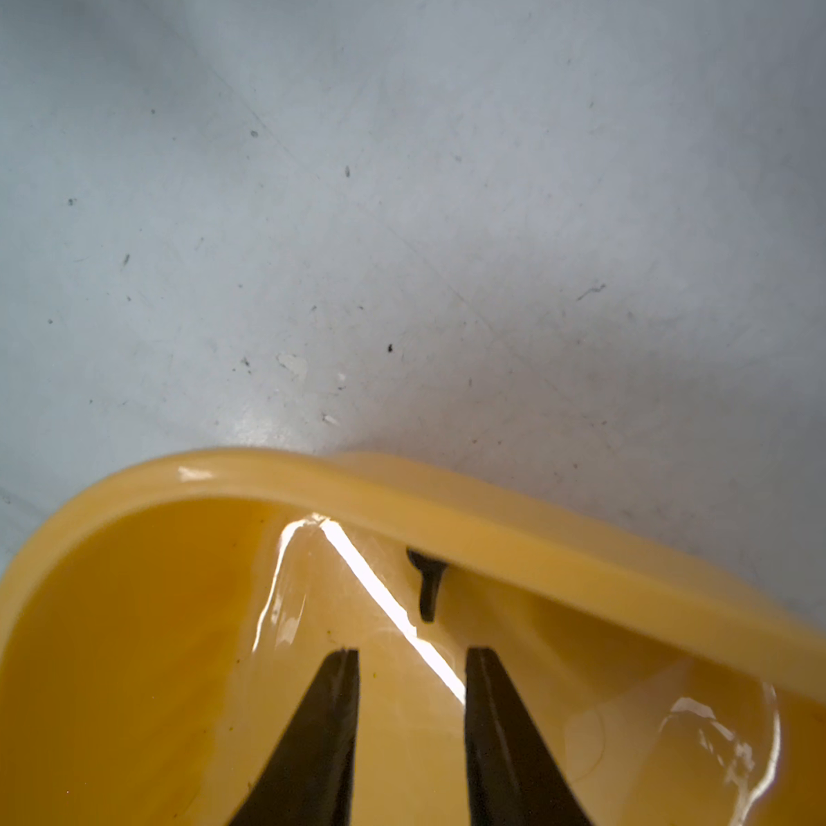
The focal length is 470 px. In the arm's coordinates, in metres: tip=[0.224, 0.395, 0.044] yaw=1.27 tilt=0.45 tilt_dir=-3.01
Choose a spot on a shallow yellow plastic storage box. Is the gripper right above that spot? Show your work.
Shallow yellow plastic storage box: pixel (665, 709)
Going straight down, the gripper lands at: (437, 619)
Error right in the image ≈ 0.054 m
Error up in the image ≈ -0.015 m
Image right, in the arm's axes = (cos(yaw), sin(yaw)) = (cos(1.27), sin(1.27)) = (0.296, 0.955)
Image up, in the arm's axes = (-sin(yaw), cos(yaw)) = (-0.955, 0.296)
Move = error right × image right + error up × image up = 0.054 × (0.296, 0.955) + (-0.015) × (-0.955, 0.296) = (0.030, 0.047) m
Target = tip + move = (0.224, 0.395) + (0.030, 0.047) = (0.254, 0.442) m
Length of the move = √(0.030² + 0.047²) = 0.056 m
Lined up (within 0.02 m)? 0.056 ≥ 0.02, so no
